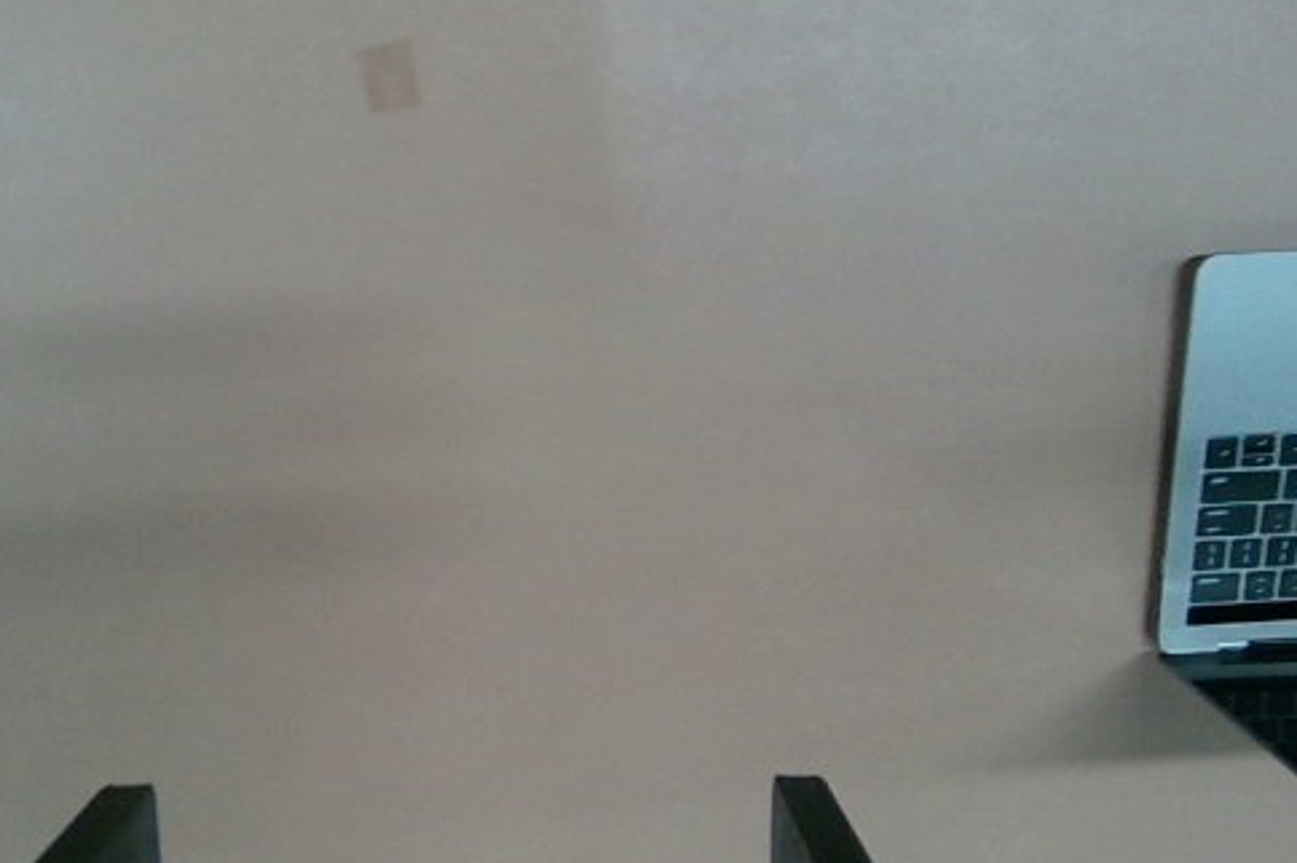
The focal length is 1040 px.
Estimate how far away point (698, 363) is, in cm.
50.8
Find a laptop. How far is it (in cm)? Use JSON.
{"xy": [1274, 451], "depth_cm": 52.0}
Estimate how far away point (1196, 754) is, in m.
0.566
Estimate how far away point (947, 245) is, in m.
0.497
